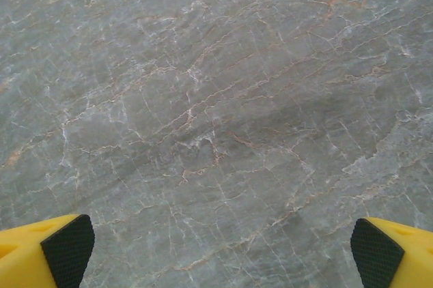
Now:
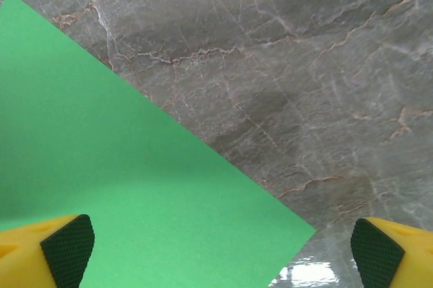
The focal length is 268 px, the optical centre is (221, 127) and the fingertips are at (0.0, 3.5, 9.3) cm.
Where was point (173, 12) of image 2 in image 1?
[94, 130]
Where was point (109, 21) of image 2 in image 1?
[67, 134]
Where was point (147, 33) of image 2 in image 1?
[82, 139]
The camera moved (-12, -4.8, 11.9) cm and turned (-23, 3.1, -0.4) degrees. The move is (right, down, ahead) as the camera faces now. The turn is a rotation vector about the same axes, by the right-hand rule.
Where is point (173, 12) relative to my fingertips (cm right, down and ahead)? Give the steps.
Match in image 1: (94, 130)
Lens distortion: small
Without the rotation = (94, 130) rotated by (23, -3.1, 0.4) degrees = (64, 14)
Shift in x = 64 - 173 = -109 px
Pixels from centre = 64 - 221 = -157 px
Depth = (focal length × move right - pixels from centre × move ahead) / shift = (268 × (-12) - (-157) × 11.9) / (-109) = (-3216 - (-1868.3)) / (-109) = -1347.7 / (-109) = 12.4 cm
Right of the camera = (x - centre x) × depth / focal length = (173 - 221) × 12.4 / 268 = -2.2 cm
Down from the camera = (y - centre y) × depth / focal length = (12 - 127) × 12.4 / 268 = -5.3 cm
From the fingertips = (right, down, depth) - fingertips = (-2.2, -5.3, 12.4) - (0.0, 3.5, 9.3) = (-2.2, -8.8, 3.1) cm
Between the fingers? no
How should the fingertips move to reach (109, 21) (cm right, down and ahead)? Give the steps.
Match in image 1: (67, 134)
Lens distortion: small
Without the rotation = (67, 134) rotated by (23, -3.1, 0.4) degrees = (34, 18)
Shift in x = 34 - 109 = -75 px
Pixels from centre = 34 - 221 = -187 px
Depth = (focal length × move right - pixels from centre × move ahead) / shift = (268 × (-12) - (-187) × 11.9) / (-75) = (-3216 - (-2225.3)) / (-75) = -990.7 / (-75) = 13.2 cm
Right of the camera = (x - centre x) × depth / focal length = (109 - 221) × 13.2 / 268 = -5.5 cm
Down from the camera = (y - centre y) × depth / focal length = (21 - 127) × 13.2 / 268 = -5.2 cm
From the fingertips = (right, down, depth) - fingertips = (-5.5, -5.2, 13.2) - (0.0, 3.5, 9.3) = (-5.5, -8.7, 3.9) cm
Between the fingers? no
